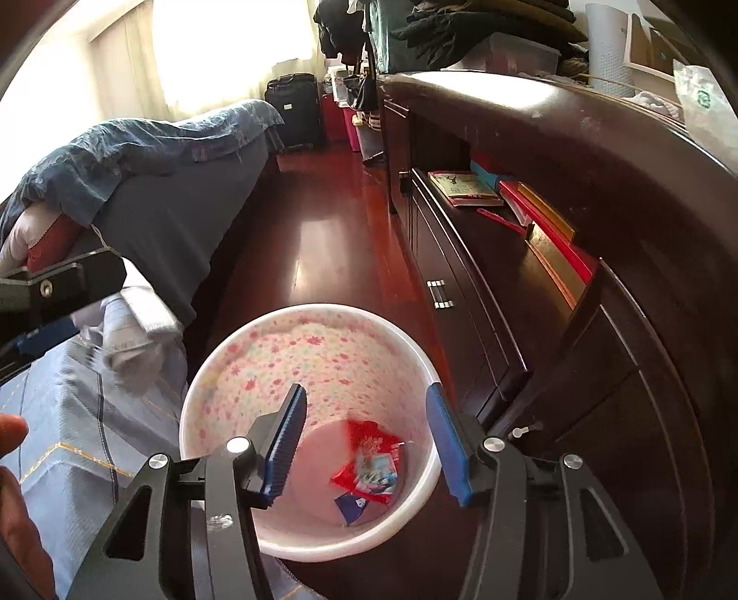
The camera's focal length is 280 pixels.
(1) From the camera, how far is the point at (300, 79)? Reply in plain English.
Solution: The point at (300, 79) is at a depth of 170.7 centimeters.
(2) Distance of the point at (384, 405) from the lens? Reply in plain English.
Solution: The camera's distance to the point at (384, 405) comes out to 35.5 centimeters.
(3) Quick one: how much further out is the point at (297, 137) than the point at (405, 259)? Reply in plain English.
Solution: The depth of the point at (297, 137) minus the depth of the point at (405, 259) comes out to 103.2 centimeters.
(4) the point at (219, 247) further than 55 centimeters from cam
Return a boolean.
Solution: true
